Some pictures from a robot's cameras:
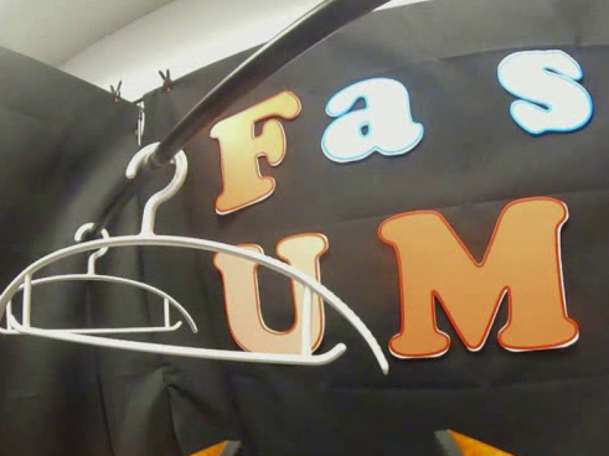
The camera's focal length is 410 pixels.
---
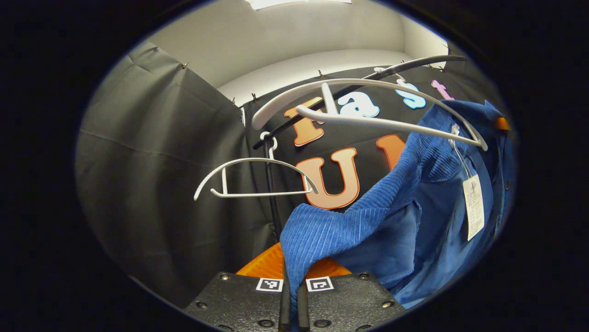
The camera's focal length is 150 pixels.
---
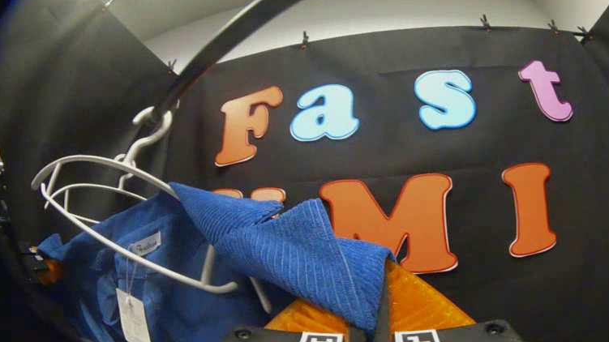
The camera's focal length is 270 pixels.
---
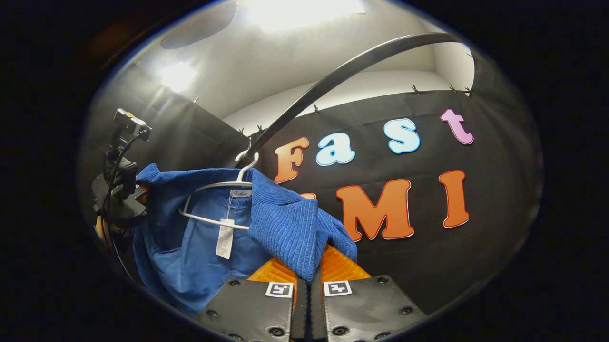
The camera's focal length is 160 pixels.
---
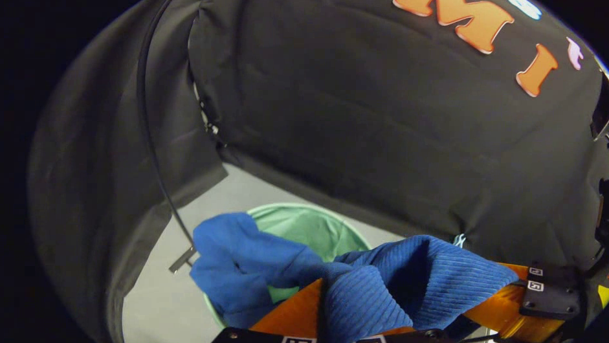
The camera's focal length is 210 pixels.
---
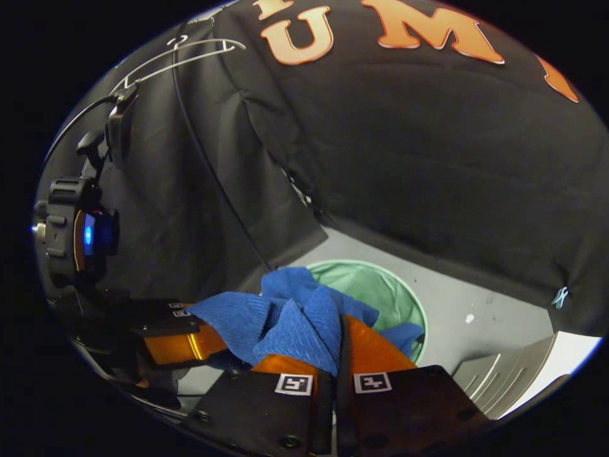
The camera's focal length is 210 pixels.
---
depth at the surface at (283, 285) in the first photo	36.2 in.
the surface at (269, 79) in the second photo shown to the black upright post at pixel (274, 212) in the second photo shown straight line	64.0 in.
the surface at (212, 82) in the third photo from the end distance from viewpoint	51.2 in.
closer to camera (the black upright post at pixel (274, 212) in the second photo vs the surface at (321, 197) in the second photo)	The black upright post at pixel (274, 212) in the second photo.
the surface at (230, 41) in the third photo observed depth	6.1 in.
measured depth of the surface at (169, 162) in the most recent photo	26.2 in.
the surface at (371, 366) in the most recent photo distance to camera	2.7 in.
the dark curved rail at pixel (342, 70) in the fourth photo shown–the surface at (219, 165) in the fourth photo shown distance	43.6 in.
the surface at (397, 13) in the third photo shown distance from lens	52.7 in.
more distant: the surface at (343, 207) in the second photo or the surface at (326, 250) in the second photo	The surface at (343, 207) in the second photo.
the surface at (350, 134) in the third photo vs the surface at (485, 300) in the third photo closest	The surface at (485, 300) in the third photo.
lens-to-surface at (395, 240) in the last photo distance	33.9 in.
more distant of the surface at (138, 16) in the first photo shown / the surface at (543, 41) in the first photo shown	The surface at (138, 16) in the first photo shown.
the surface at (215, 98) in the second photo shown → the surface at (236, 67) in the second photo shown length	46.5 in.
